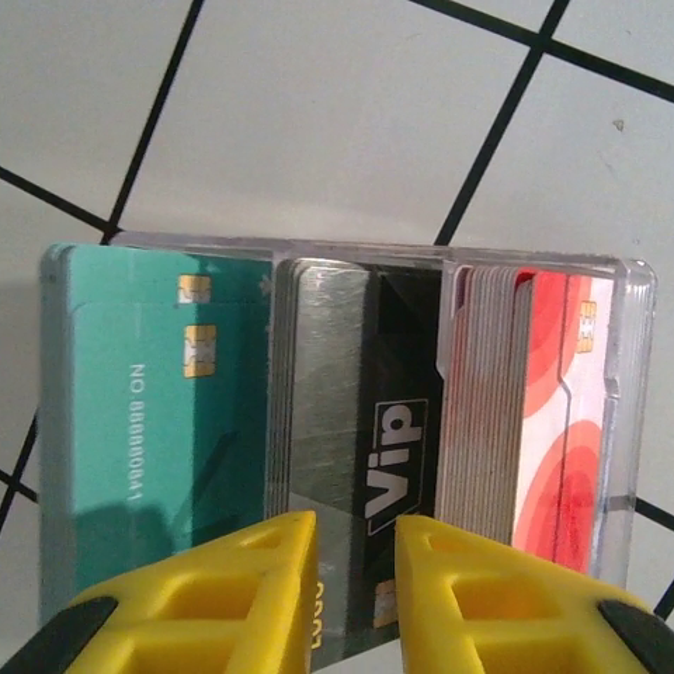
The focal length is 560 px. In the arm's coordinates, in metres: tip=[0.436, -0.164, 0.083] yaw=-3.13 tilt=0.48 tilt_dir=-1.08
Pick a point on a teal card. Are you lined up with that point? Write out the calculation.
Teal card: at (139, 393)
Going straight down, the gripper lands at: (381, 495)
Offset right in the picture ≈ -0.044 m
Offset up in the picture ≈ 0.023 m
Picture right, in the arm's axes = (cos(yaw), sin(yaw)) = (cos(-3.13), sin(-3.13)) = (-1.000, -0.012)
Picture up, in the arm's axes = (-sin(yaw), cos(yaw)) = (0.012, -1.000)
Move = offset right * picture right + offset up * picture up = -0.044 * (-1.000, -0.012) + 0.023 * (0.012, -1.000) = (0.044, -0.022) m
Goal = tip + move = (0.436, -0.164) + (0.044, -0.022) = (0.480, -0.186) m
Distance to move = sqrt(0.044^2 + (-0.022)^2) = 0.049 m
Lined up (within 0.02 m)? 0.049 >= 0.02, so no
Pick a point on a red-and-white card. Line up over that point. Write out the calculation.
Red-and-white card: at (569, 421)
Going straight down, the gripper lands at: (381, 495)
Offset right in the picture ≈ 0.037 m
Offset up in the picture ≈ 0.017 m
Picture right, in the arm's axes = (cos(yaw), sin(yaw)) = (cos(-3.13), sin(-3.13)) = (-1.000, -0.012)
Picture up, in the arm's axes = (-sin(yaw), cos(yaw)) = (0.012, -1.000)
Move = offset right * picture right + offset up * picture up = 0.037 * (-1.000, -0.012) + 0.017 * (0.012, -1.000) = (-0.037, -0.017) m
Goal = tip + move = (0.436, -0.164) + (-0.037, -0.017) = (0.399, -0.181) m
Distance to move = sqrt((-0.037)^2 + (-0.017)^2) = 0.041 m
Lined up before moving (within 0.02 m)? 0.041 >= 0.02, so no
